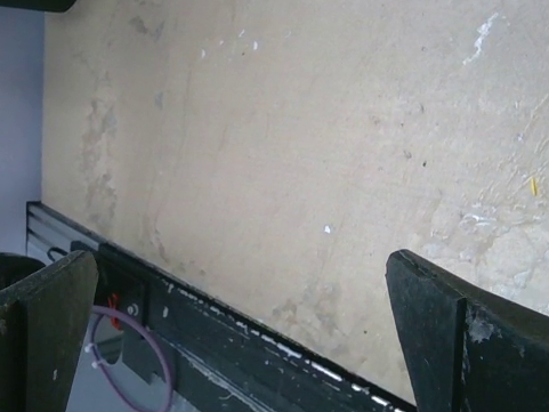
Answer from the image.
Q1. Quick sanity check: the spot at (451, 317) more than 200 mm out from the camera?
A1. No.

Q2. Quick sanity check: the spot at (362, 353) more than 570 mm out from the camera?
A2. No.

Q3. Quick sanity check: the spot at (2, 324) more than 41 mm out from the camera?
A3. Yes.

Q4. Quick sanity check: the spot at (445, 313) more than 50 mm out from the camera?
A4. Yes.

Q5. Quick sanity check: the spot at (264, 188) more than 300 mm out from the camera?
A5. Yes.

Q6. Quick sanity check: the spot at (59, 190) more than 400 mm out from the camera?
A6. Yes.

